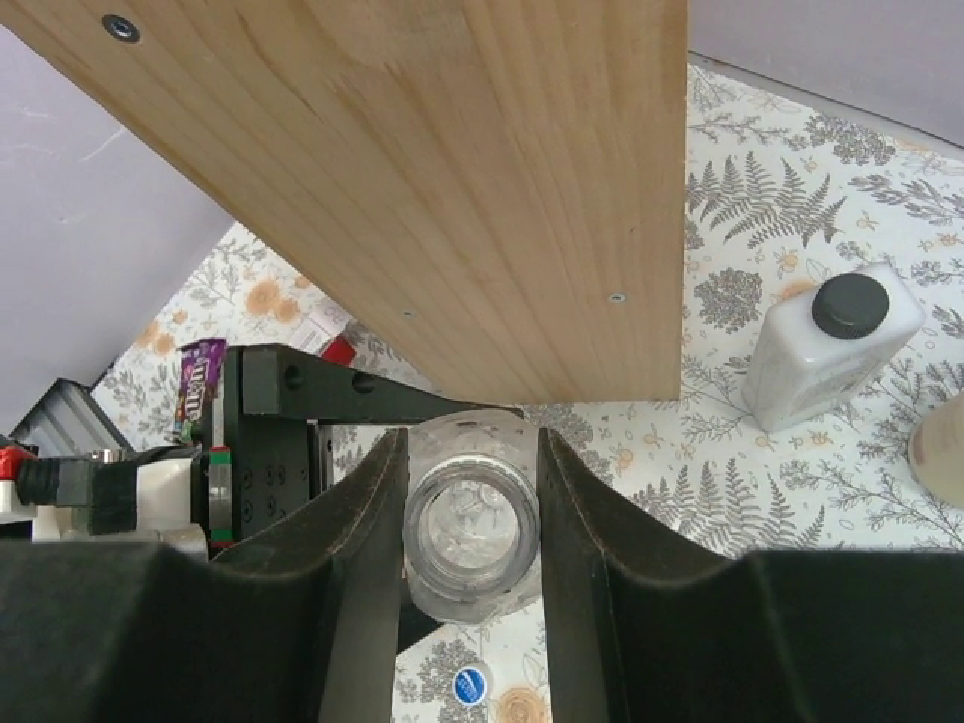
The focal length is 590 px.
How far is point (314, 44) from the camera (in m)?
0.179
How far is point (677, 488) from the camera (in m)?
0.485
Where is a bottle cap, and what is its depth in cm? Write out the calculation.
Pixel: (851, 305)
Opposite edges: (850, 273), (850, 339)
Span in pixels = 339 - 273 = 66 px
Real span ≈ 3.7 cm
Depth = focal length · real span / span in pixels = 590 · 3.7 / 66 = 33.1 cm
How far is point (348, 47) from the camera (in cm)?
18.0
